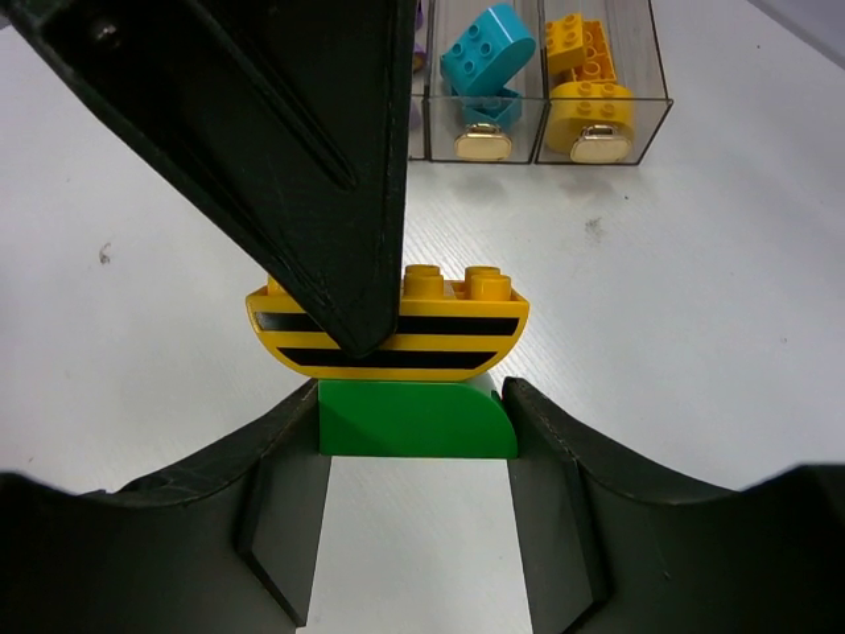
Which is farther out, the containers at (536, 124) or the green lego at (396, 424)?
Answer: The containers
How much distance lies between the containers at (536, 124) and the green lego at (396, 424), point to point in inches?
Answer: 11.5 inches
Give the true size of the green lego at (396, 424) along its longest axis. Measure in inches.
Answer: 1.8 inches
